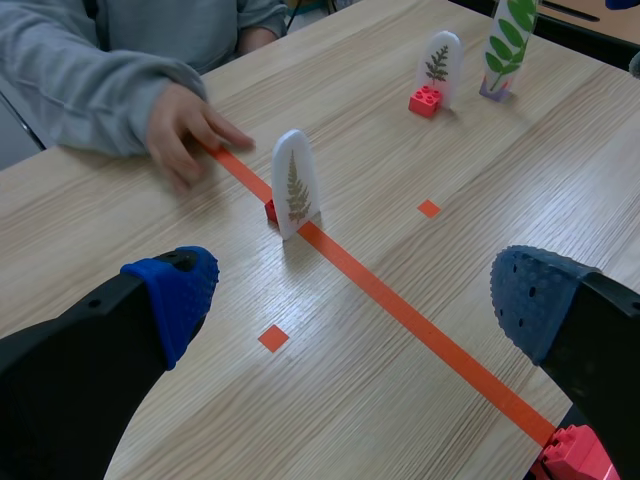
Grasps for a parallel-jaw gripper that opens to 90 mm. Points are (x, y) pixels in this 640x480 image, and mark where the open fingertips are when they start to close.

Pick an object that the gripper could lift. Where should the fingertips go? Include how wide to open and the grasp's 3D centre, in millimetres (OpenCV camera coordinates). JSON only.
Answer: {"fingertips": [[418, 52], [466, 64]], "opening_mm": 62, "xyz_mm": [147, -236, 485]}

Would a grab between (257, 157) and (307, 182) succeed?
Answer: Yes

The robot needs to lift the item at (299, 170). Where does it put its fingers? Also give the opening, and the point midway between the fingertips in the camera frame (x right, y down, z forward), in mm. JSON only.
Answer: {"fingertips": [[262, 166], [318, 162]], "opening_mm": 50, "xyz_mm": [-29, -73, 346]}

